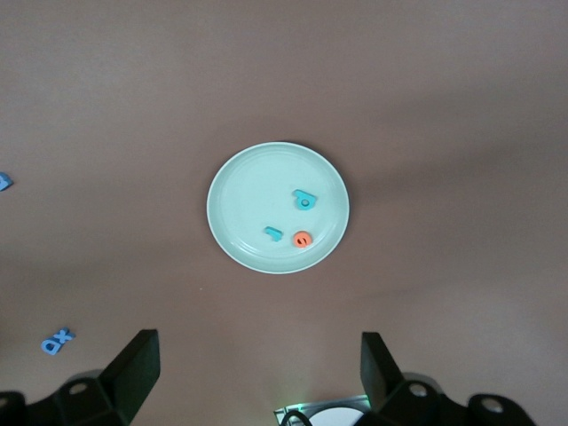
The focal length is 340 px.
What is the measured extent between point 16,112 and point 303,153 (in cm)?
38.4

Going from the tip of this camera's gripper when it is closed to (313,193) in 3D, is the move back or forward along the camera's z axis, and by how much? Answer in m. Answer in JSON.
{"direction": "forward", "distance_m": 0.327}

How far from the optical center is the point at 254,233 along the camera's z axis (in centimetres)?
51.5

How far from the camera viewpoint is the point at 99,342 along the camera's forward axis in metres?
0.60

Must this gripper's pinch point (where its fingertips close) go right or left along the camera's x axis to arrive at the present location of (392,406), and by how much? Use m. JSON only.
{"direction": "right", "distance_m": 0.041}

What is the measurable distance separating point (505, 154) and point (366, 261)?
246 millimetres

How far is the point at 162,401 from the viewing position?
66.3cm

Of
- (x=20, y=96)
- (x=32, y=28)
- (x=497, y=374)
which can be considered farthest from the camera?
(x=497, y=374)

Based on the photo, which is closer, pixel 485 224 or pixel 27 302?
pixel 485 224

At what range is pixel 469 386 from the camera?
646 mm

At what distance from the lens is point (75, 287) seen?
1.834 ft

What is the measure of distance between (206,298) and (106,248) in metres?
0.17

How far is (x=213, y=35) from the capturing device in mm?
416

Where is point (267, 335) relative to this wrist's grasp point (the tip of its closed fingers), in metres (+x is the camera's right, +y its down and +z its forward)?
(-0.022, 0.152, 0.435)

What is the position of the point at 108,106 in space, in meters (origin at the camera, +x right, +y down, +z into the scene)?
(-0.233, -0.143, 0.448)

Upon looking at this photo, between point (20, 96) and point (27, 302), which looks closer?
point (20, 96)

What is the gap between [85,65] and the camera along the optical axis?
0.43 m

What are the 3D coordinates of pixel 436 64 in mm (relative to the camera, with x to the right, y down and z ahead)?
(189, -189, 429)

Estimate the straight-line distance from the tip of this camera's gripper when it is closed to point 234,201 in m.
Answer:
0.35

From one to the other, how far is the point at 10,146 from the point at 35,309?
0.914ft

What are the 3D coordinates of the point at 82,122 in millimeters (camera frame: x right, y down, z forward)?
(-274, -123, 457)

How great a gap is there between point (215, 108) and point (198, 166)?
8.3 cm

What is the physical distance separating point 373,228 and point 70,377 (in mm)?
618

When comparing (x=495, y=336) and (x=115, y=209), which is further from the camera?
(x=495, y=336)

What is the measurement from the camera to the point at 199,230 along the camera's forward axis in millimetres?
519

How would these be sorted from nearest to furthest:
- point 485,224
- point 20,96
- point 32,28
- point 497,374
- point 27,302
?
point 32,28
point 20,96
point 485,224
point 27,302
point 497,374

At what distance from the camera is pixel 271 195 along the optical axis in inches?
19.39
